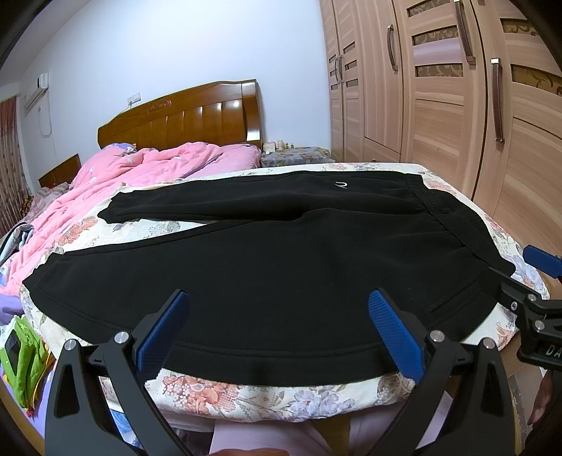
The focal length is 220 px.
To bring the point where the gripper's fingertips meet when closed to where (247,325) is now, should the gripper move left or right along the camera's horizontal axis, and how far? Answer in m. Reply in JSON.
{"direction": "left", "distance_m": 0.033}

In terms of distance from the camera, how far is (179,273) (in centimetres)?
27.2

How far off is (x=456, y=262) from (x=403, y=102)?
689 mm

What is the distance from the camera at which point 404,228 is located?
0.949 feet

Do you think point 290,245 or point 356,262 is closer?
point 356,262

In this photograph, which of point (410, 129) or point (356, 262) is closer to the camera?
point (356, 262)

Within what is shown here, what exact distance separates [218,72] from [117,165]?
1.148 metres

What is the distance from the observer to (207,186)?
1.664ft

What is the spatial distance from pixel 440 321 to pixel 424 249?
4.44 inches

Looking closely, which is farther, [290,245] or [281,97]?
[281,97]

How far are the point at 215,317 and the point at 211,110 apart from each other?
1817mm

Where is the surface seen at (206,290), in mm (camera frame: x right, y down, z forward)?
(-89, 72, 244)

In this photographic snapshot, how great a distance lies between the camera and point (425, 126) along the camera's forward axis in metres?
0.520

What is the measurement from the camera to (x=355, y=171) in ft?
1.647

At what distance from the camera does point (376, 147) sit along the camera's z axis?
923 mm

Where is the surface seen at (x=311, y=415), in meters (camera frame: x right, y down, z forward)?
(0.026, 0.152, 0.128)

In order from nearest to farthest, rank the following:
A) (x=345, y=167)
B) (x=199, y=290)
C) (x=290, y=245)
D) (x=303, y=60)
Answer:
(x=199, y=290)
(x=290, y=245)
(x=345, y=167)
(x=303, y=60)

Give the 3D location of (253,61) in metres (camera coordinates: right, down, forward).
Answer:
(-0.223, -1.458, 1.420)

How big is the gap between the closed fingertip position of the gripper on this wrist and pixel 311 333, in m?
0.090

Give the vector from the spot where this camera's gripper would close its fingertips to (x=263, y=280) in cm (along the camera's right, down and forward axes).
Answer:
(-1.9, 2.3, 12.0)

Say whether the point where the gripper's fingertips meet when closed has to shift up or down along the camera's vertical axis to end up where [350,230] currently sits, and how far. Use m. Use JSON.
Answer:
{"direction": "up", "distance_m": 0.036}

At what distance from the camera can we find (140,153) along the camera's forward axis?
1.365 meters

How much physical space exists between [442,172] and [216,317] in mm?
671

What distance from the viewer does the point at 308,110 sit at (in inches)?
65.86

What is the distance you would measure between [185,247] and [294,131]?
1748 millimetres

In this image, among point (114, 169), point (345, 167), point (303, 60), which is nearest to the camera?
point (345, 167)

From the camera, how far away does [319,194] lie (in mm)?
363
